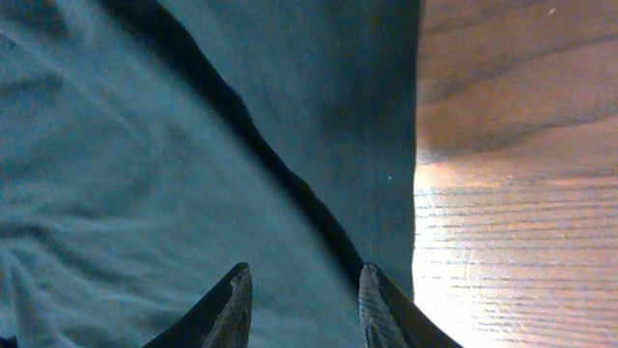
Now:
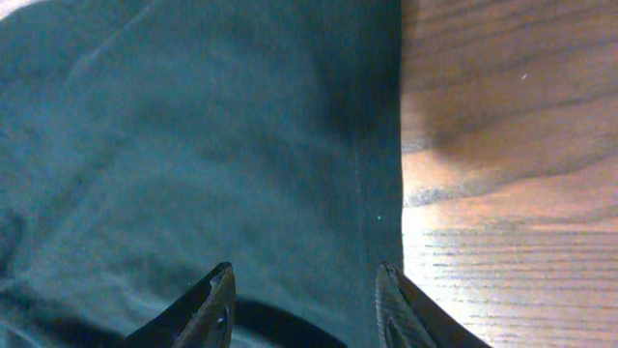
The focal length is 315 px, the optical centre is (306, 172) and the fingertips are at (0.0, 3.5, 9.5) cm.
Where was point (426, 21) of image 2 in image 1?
out of view
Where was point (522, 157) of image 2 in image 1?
[544, 105]
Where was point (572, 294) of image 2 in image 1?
[593, 253]
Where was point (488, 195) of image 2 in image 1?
[506, 149]
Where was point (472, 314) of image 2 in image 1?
[484, 277]
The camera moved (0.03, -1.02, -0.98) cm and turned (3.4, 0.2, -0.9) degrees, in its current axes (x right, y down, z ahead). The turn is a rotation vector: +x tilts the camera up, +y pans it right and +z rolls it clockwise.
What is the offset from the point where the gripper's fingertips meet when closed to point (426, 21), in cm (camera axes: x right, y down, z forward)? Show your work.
In image 1: out of view, so can't triangulate
Depth by eye ≈ 12.3 cm
Right of the camera = (x − centre x) × depth ÷ focal length = (426 − 306) × 12.3 ÷ 315 = 4.7 cm
Down from the camera = (y − centre y) × depth ÷ focal length = (21 − 172) × 12.3 ÷ 315 = -5.9 cm
From the fingertips = (right, down, depth) − fingertips = (4.7, -5.9, 12.3) − (0.0, 3.5, 9.5) = (4.7, -9.4, 2.8) cm
Is that point where the fingertips would close? no
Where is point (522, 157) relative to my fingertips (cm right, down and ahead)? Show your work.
In image 1: (544, 105)
Lens distortion: small
Corrected for the turn = (544, 105) rotated by (-3.4, -0.2, 0.9) degrees = (541, 128)
Disparity in y = 128 − 157 = -29 px
Pixels from centre = 128 − 172 = -44 px
Depth = (focal length × move down − pixels from centre × move ahead) ÷ disparity = (315 × (-1.02) − (-44) × (-0.98)) ÷ (-29) = (-321.3 − 43.12) ÷ (-29) = -364.42 ÷ (-29) = 12.6 cm
Right of the camera ≈ 8.8 cm
Down from the camera ≈ -0.6 cm
From the fingertips = (right, down, depth) − fingertips = (8.8, -0.6, 12.6) − (0.0, 3.5, 9.5) = (8.8, -4.1, 3.1) cm
Is that point where the fingertips would close? no
